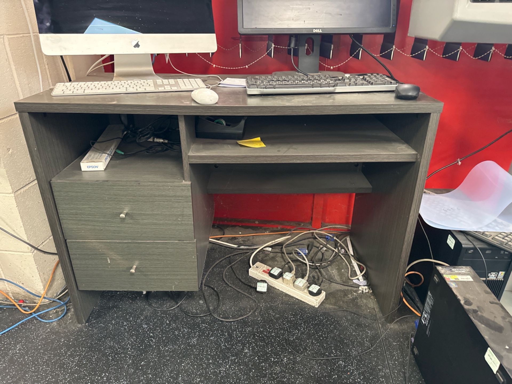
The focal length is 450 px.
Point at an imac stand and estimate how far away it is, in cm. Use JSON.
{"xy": [134, 67], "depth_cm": 142.4}
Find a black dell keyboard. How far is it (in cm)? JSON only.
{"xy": [318, 83], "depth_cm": 127.9}
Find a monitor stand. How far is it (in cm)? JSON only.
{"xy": [308, 59], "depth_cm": 147.6}
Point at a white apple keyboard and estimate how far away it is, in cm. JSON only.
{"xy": [127, 86], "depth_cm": 129.3}
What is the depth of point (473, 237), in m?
1.37
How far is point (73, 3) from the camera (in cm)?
130.4
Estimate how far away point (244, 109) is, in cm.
117.8
